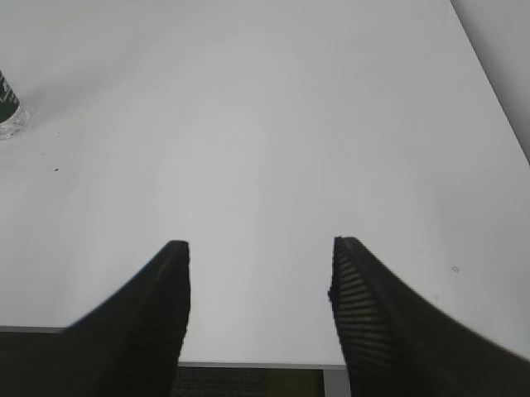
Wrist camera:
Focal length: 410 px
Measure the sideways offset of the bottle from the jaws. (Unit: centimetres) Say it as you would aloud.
left: twenty-five centimetres
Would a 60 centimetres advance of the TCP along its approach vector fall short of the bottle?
no
